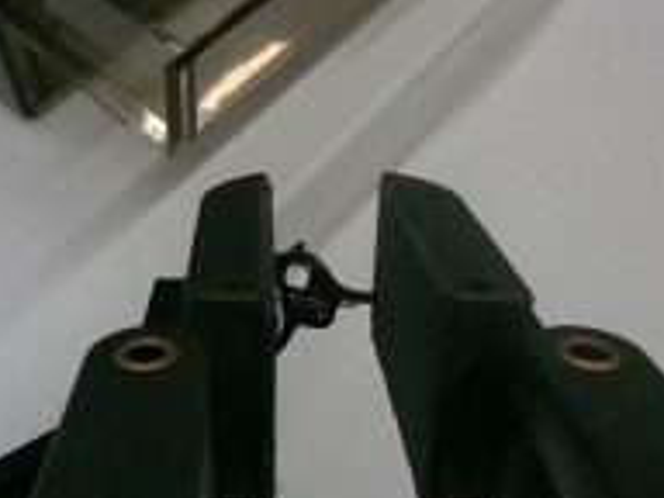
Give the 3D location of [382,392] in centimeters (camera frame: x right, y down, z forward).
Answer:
(1.2, 3.6, 18.6)

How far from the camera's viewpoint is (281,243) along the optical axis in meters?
0.21

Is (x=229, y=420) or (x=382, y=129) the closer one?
(x=229, y=420)

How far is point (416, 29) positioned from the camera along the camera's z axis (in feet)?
0.84

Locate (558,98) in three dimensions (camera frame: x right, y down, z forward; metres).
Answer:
(0.071, -0.047, 0.244)

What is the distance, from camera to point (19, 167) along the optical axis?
21.3 cm

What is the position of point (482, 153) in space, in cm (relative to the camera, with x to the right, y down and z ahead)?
(4.4, -2.8, 23.0)

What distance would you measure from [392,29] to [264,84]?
50 mm

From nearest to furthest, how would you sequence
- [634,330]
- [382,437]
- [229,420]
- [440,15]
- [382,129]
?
[229,420]
[382,437]
[634,330]
[382,129]
[440,15]

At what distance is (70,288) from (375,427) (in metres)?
0.09

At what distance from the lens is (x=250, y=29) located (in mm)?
169

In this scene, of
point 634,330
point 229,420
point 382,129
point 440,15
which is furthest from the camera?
point 440,15

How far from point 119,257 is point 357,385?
0.07 meters

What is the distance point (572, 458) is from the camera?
0.216 ft

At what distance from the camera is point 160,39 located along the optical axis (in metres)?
0.15

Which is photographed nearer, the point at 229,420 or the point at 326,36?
the point at 229,420

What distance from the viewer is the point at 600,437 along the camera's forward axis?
65 millimetres

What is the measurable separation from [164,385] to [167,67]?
3.91 inches

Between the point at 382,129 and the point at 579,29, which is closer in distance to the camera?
the point at 382,129

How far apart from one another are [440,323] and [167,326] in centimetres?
3.0

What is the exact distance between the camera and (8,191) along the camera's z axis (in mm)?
208

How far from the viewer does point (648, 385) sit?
7.3 centimetres
